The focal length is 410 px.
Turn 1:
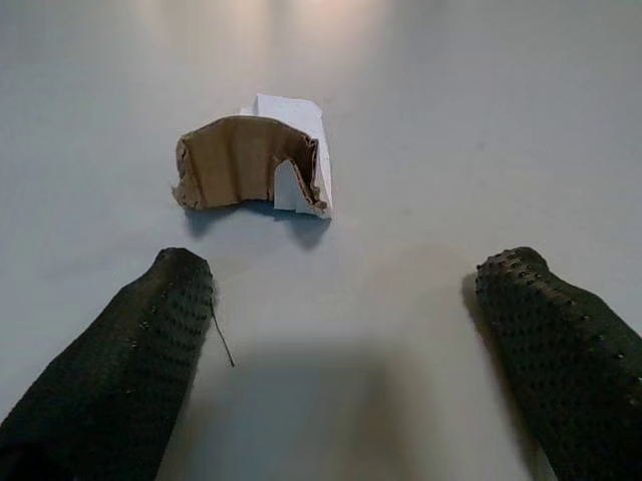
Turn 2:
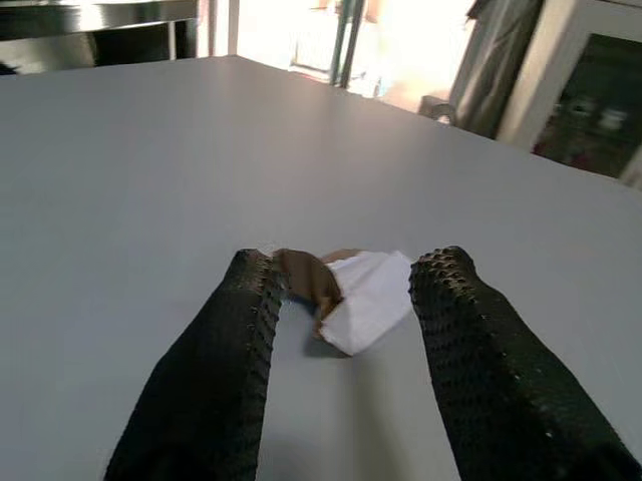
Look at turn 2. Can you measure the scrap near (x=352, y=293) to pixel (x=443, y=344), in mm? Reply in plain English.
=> My estimate is 106 mm.
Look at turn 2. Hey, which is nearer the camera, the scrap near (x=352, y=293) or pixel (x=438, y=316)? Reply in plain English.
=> pixel (x=438, y=316)
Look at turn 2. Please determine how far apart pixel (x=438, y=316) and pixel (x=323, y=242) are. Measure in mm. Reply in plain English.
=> 168 mm or so.
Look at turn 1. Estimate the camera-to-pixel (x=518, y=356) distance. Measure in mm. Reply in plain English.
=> I'd say 78 mm.
